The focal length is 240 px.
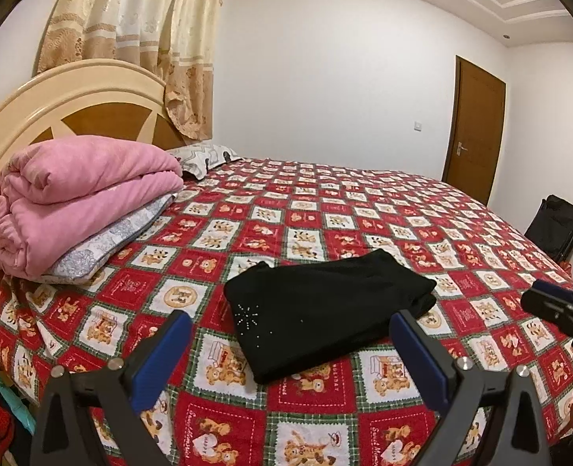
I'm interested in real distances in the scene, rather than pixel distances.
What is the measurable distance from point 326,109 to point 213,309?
2.259 m

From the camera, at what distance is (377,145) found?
7.310ft

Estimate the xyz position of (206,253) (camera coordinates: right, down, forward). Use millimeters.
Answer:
(-149, 37, 434)

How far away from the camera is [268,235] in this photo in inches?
20.69

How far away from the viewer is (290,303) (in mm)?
290

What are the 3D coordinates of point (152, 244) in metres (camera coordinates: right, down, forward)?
(-0.281, 0.022, 0.452)

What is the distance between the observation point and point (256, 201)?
70.8cm

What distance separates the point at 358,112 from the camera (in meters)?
2.097

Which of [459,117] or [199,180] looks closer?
[199,180]

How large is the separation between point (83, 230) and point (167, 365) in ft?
1.269

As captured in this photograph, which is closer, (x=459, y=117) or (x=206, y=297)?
(x=206, y=297)

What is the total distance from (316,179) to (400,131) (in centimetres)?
172.1

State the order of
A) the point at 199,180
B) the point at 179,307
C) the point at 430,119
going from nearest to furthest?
the point at 179,307, the point at 199,180, the point at 430,119

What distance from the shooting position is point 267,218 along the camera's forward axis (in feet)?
2.016

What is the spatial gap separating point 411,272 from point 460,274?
0.220 meters

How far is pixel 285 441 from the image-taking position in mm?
168

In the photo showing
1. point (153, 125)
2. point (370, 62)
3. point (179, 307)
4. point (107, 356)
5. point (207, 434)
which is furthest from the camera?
point (370, 62)

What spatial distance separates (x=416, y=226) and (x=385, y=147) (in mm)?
1868

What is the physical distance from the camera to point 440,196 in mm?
1079

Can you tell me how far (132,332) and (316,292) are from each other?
254 mm

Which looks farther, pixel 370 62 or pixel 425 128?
pixel 425 128

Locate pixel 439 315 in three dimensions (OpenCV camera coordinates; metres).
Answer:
(0.256, 0.135, 0.326)

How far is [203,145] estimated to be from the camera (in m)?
1.103
